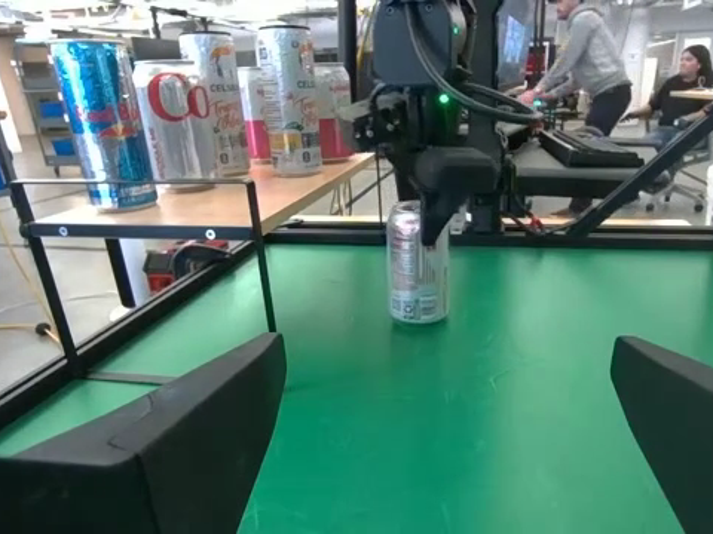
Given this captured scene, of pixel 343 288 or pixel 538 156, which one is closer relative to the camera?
pixel 343 288

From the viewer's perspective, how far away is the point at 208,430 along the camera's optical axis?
0.244 feet

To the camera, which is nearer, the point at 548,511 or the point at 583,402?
the point at 548,511

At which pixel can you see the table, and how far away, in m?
[522, 401], 0.368 m

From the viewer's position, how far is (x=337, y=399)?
394 mm

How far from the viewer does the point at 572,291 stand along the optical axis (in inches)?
21.58

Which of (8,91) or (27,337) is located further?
(8,91)

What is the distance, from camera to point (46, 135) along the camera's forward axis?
4.965 meters

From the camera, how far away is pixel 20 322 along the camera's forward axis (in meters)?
2.484

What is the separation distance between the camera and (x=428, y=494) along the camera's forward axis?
29.3cm

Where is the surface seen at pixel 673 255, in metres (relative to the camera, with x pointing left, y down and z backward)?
(-0.447, -0.016, -0.632)

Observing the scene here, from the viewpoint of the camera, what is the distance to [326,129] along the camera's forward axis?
0.593 m

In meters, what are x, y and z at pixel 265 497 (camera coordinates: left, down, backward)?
(0.056, 0.145, -0.306)

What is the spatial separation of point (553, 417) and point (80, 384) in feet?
1.324

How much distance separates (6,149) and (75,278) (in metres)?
1.209

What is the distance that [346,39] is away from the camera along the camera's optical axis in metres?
1.120

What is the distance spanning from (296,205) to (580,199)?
727 mm

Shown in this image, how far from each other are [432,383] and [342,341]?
115 millimetres
